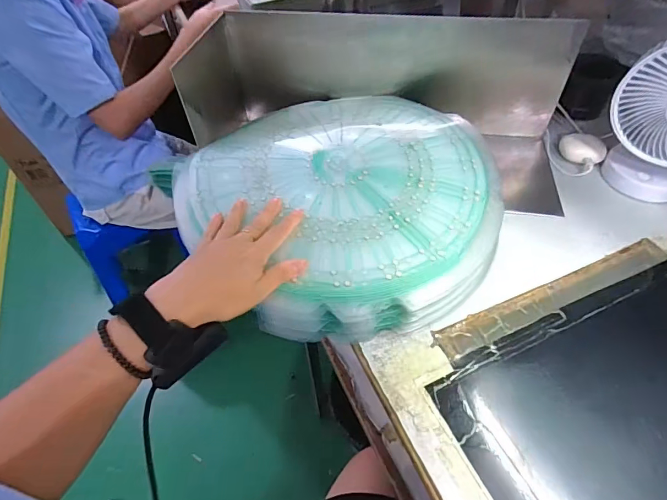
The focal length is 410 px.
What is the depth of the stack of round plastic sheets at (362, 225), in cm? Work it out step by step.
Edge pixels: (175, 217), (503, 217)
Physical size: about 39.1 cm
Apparent size = 503 - 175 = 328 px
Distance = focal length * physical size / apparent size = 410 * 39.1 / 328 = 48.9 cm
